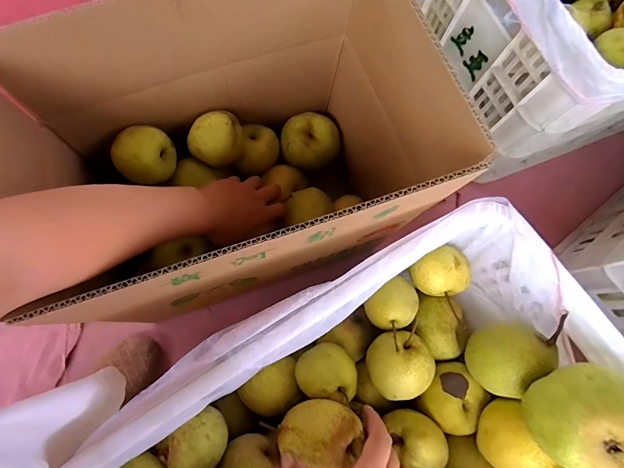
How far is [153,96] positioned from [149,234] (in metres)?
0.234

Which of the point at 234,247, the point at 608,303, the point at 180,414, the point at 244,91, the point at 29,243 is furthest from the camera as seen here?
the point at 608,303

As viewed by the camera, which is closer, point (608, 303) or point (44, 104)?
point (44, 104)

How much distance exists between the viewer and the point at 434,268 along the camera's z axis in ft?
1.439

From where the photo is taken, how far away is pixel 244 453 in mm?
382

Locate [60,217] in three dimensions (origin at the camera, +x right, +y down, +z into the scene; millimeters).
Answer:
(-166, -11, 226)

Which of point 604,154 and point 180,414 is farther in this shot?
point 604,154

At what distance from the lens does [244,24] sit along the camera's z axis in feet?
1.368

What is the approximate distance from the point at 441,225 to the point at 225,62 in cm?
32.4

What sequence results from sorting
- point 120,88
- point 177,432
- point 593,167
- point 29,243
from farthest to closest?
1. point 593,167
2. point 120,88
3. point 177,432
4. point 29,243

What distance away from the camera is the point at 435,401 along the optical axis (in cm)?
43.6

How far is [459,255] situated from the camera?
17.83 inches

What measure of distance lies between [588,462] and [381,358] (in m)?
0.180

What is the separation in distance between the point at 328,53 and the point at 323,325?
14.03 inches

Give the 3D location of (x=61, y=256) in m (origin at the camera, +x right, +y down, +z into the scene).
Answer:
(-0.167, 0.015, 0.228)

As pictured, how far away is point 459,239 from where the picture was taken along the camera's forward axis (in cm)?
46.6

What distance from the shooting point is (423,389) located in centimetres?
42.6

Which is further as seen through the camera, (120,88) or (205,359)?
(120,88)

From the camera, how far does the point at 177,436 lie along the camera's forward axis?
353mm

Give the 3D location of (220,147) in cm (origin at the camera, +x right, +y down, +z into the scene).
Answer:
(-12.6, -11.7, 49.1)

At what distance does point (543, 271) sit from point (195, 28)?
43.0 cm

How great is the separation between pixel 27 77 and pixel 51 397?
304 millimetres

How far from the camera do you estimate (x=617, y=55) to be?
486 mm
